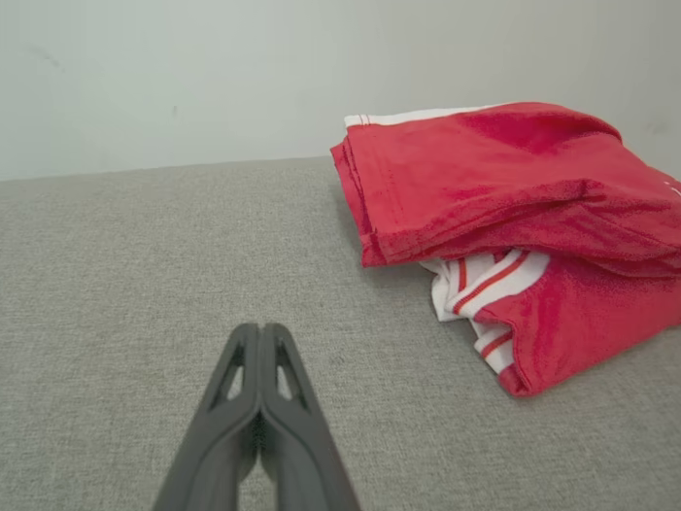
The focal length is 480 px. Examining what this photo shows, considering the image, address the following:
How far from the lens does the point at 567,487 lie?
0.577 feet

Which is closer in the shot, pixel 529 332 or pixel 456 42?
pixel 529 332

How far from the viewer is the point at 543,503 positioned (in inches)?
6.68

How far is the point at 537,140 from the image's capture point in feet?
0.97

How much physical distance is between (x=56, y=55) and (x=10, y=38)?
6.0cm

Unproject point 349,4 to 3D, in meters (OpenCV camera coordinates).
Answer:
(0.009, -0.311, 0.607)

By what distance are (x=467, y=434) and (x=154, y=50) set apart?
1.953 feet

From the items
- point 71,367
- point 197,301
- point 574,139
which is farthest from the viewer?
point 574,139

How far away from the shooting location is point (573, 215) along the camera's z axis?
0.717 feet

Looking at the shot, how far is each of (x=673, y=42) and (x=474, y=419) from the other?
724mm

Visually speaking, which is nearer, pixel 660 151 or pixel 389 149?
pixel 389 149

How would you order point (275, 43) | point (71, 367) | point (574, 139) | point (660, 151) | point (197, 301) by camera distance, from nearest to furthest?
point (71, 367) < point (197, 301) < point (574, 139) < point (275, 43) < point (660, 151)

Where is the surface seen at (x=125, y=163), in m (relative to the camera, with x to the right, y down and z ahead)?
(-0.310, -0.133, 0.658)

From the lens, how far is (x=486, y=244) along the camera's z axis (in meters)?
0.24

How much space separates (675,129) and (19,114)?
0.94 m

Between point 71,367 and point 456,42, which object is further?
point 456,42

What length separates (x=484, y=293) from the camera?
22.4 cm

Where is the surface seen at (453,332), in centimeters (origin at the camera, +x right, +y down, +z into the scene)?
(5.1, 3.6, 23.2)

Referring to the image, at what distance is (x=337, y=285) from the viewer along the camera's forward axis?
0.26 meters

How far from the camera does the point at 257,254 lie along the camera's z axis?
0.28 meters

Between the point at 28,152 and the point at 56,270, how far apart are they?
0.49 m

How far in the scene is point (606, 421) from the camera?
0.659 ft

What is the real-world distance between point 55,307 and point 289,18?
50.3 cm
